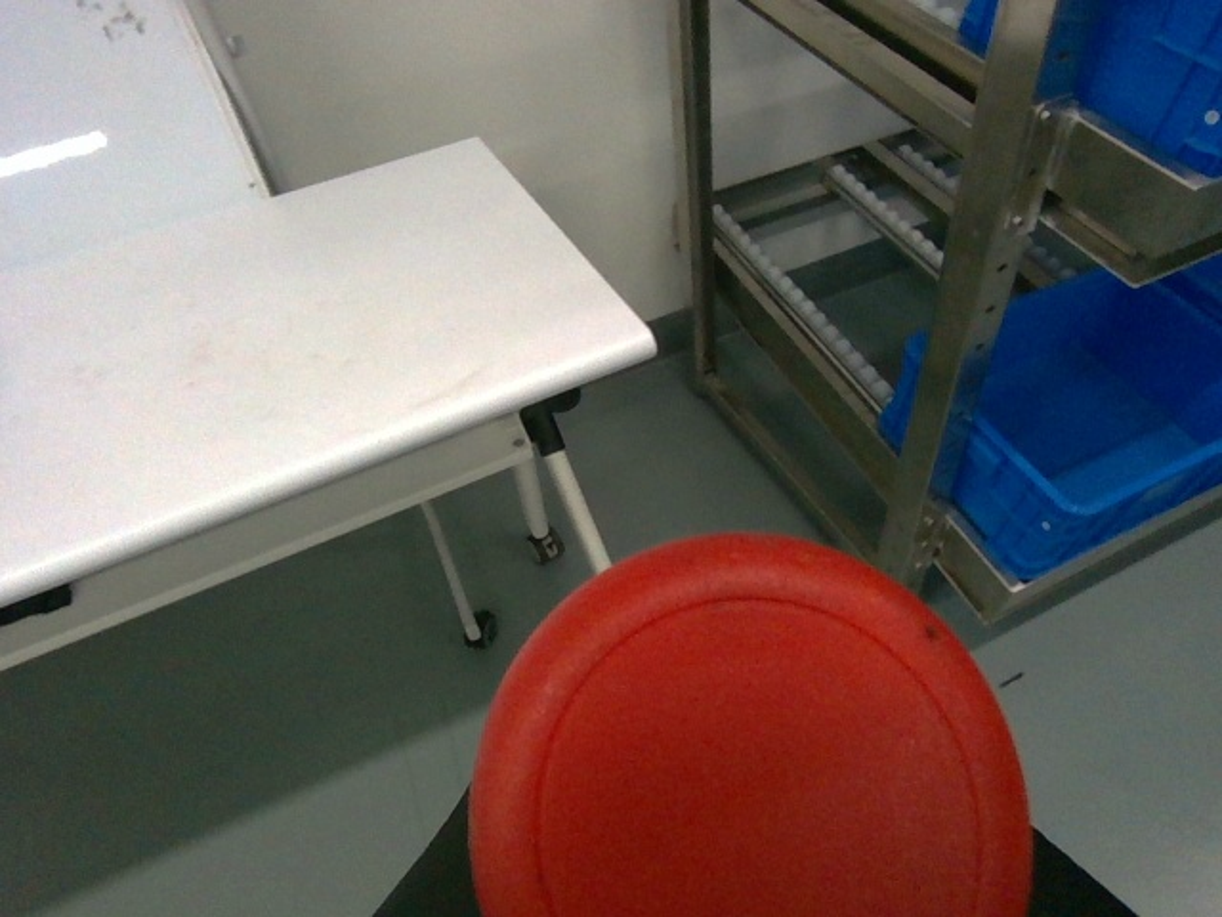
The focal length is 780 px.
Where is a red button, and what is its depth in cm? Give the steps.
Position in the image: (749, 736)
Opposite edges: (485, 725), (1007, 725)
Span in pixels = 1007 − 485 = 522 px
True span ≈ 4.9 cm
Distance = focal length × true span ÷ span in pixels = 780 × 4.9 ÷ 522 = 7.3 cm
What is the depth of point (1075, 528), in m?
0.908
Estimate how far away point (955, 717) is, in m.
0.069
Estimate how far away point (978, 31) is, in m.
0.749
